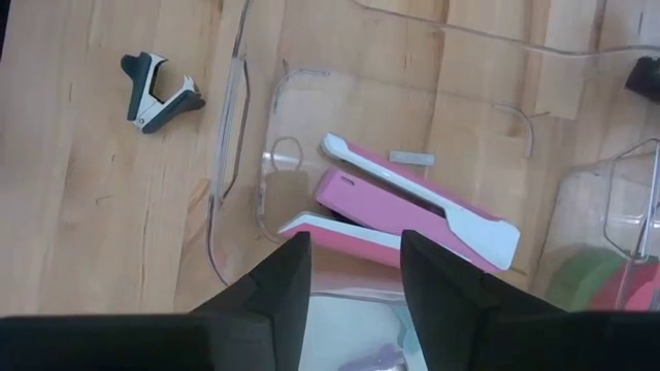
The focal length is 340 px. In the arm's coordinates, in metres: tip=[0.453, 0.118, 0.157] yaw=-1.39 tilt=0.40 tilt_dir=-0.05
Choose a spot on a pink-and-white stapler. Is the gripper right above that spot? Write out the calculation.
Pink-and-white stapler: pixel (414, 210)
Where the gripper would land: (325, 218)
Error right in the image ≈ 0.065 m
Error up in the image ≈ 0.005 m
Image right, in the arm's axes = (cos(yaw), sin(yaw)) = (cos(-1.39), sin(-1.39)) = (0.180, -0.984)
Image up, in the arm's axes = (-sin(yaw), cos(yaw)) = (0.984, 0.180)
Move = error right × image right + error up × image up = 0.065 × (0.180, -0.984) + 0.005 × (0.984, 0.180) = (0.017, -0.063) m
Target = tip + move = (0.453, 0.118) + (0.017, -0.063) = (0.470, 0.055) m
Distance to move = √(0.017² + (-0.063)²) = 0.065 m
Lined up (within 0.02 m)? 0.065 ≥ 0.02, so no
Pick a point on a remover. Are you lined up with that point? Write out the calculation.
Remover: pixel (147, 106)
Where the gripper would land: (325, 218)
Error right in the image ≈ -0.129 m
Error up in the image ≈ 0.082 m
Image right, in the arm's axes = (cos(yaw), sin(yaw)) = (cos(-1.39), sin(-1.39)) = (0.180, -0.984)
Image up, in the arm's axes = (-sin(yaw), cos(yaw)) = (0.984, 0.180)
Move = error right × image right + error up × image up = -0.129 × (0.180, -0.984) + 0.082 × (0.984, 0.180) = (0.057, 0.142) m
Target = tip + move = (0.453, 0.118) + (0.057, 0.142) = (0.510, 0.260) m
Distance to move = √(0.057² + 0.142²) = 0.153 m
Lined up (within 0.02 m)? 0.153 ≥ 0.02, so no
